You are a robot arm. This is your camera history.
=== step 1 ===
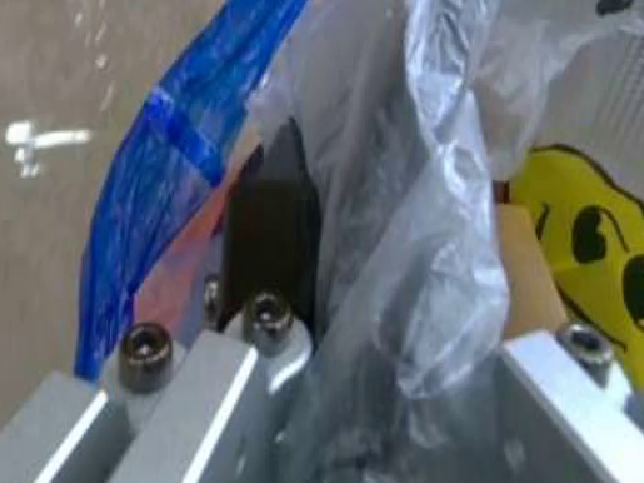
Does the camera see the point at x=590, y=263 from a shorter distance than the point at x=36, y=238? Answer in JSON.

{"result": true}

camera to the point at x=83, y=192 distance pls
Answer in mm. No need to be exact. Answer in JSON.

{"result_mm": 434}

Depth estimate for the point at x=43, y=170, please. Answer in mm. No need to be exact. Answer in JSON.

{"result_mm": 420}

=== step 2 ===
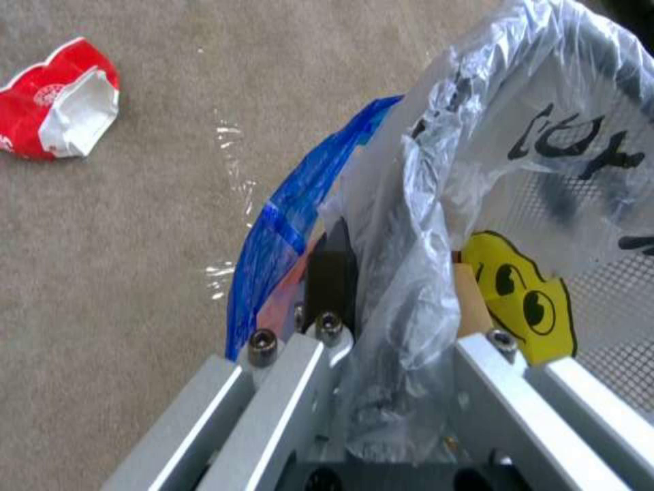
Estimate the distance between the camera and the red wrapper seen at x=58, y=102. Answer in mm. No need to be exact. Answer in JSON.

{"result_mm": 363}

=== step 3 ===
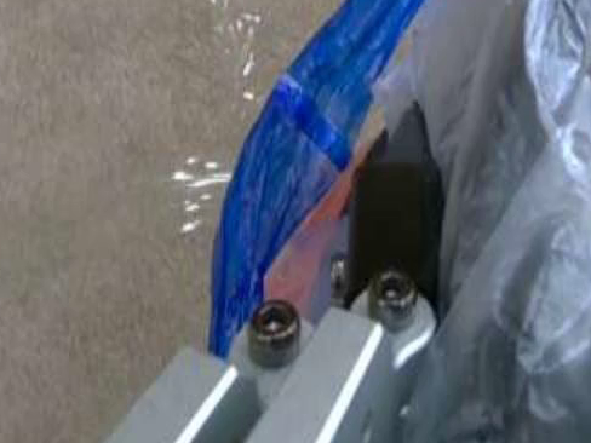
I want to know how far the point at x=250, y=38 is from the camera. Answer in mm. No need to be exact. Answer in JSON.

{"result_mm": 479}

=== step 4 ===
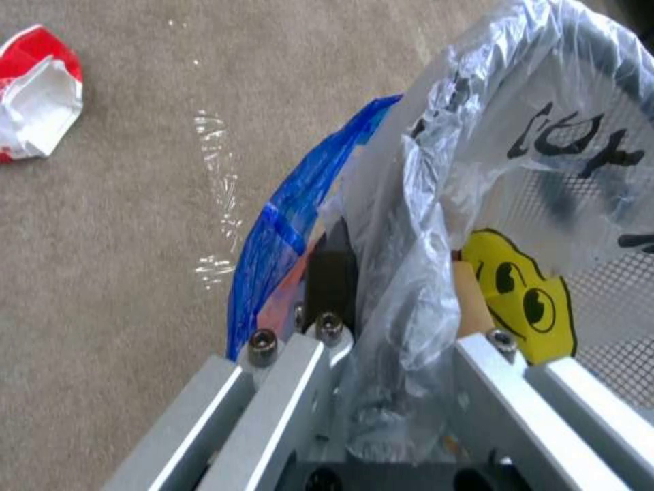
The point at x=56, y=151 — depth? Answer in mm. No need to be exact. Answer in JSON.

{"result_mm": 374}

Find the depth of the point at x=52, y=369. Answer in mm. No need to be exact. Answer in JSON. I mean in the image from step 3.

{"result_mm": 385}

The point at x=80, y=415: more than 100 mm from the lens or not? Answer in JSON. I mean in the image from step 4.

{"result": true}

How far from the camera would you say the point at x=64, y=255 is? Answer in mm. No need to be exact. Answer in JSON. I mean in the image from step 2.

{"result_mm": 363}

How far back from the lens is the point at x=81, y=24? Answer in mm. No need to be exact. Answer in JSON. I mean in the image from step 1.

{"result_mm": 463}

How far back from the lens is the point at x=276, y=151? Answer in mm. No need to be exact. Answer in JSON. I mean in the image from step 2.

{"result_mm": 539}

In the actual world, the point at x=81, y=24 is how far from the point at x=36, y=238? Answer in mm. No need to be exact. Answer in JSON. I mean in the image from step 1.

{"result_mm": 140}

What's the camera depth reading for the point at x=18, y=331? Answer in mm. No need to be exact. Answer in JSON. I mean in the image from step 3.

{"result_mm": 384}

